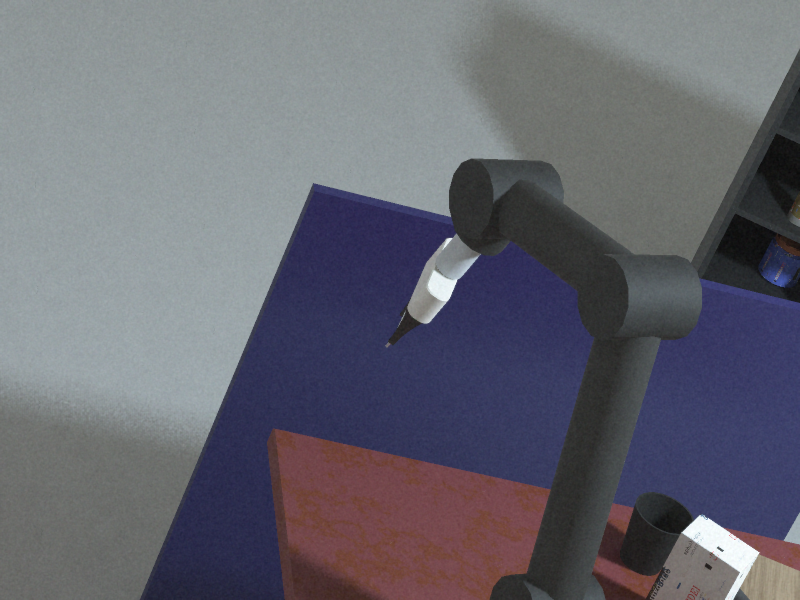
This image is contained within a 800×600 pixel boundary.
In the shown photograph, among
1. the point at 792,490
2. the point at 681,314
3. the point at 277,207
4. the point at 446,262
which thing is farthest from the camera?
the point at 277,207

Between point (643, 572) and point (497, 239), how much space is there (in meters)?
0.555

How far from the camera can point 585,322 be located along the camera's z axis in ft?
11.966

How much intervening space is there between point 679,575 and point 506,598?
0.326 m

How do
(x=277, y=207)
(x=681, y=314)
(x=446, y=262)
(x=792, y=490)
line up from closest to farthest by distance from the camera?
(x=681, y=314) → (x=446, y=262) → (x=792, y=490) → (x=277, y=207)

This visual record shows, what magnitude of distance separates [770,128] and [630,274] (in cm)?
212.9

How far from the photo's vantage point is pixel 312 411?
4.399 meters

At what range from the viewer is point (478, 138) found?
21.110 ft

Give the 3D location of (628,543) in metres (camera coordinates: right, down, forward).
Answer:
(0.317, 0.338, 4.153)

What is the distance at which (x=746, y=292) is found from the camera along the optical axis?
4.371m

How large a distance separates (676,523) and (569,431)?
1.725ft

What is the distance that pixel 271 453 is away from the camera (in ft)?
13.481

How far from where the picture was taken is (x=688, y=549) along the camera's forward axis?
3986mm

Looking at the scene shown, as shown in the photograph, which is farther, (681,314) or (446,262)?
(446,262)

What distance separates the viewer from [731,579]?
13.019 ft

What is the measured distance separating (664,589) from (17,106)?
2.290m

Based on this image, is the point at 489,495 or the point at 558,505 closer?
the point at 558,505

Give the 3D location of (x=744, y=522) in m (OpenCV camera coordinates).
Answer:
(0.532, 0.344, 4.621)

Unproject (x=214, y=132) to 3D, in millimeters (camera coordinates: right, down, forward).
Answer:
(-376, -340, 6065)

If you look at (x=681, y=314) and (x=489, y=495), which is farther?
(x=489, y=495)

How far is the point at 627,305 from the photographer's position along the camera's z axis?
140.83 inches

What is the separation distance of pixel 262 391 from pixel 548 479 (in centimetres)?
47.5

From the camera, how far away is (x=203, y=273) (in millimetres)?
5642
